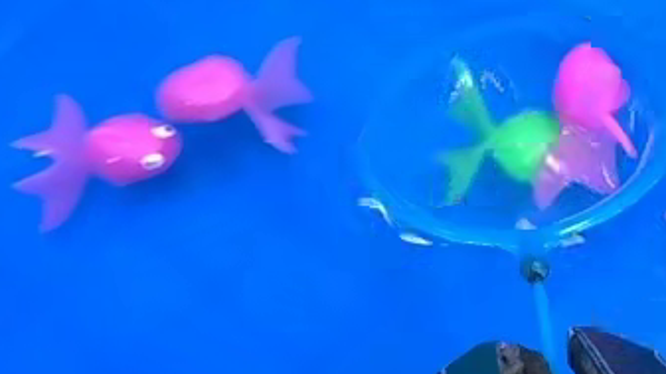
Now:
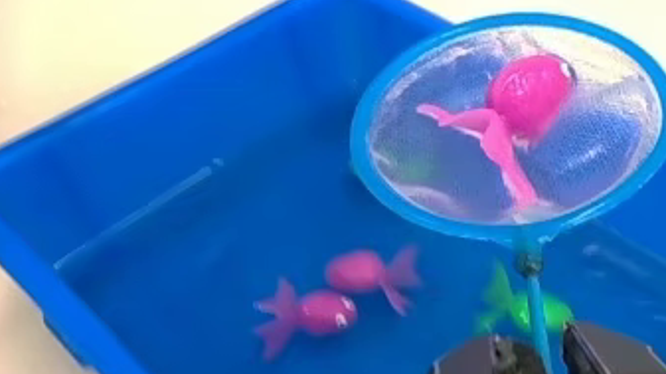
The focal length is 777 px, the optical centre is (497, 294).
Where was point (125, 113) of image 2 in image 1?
out of view
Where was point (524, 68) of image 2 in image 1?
out of view
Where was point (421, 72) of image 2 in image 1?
out of view
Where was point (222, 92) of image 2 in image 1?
out of view
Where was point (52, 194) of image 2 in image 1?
out of view
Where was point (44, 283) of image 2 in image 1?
out of view
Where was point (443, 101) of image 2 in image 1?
out of view
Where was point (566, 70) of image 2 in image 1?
out of view
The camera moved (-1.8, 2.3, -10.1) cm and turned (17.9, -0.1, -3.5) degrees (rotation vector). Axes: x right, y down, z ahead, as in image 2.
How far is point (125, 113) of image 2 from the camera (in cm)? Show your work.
In image 1: out of view, so can't triangulate
Depth by eye ≈ 31.0 cm
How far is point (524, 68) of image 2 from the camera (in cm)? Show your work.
In image 1: out of view, so can't triangulate
Depth by eye ≈ 18.0 cm
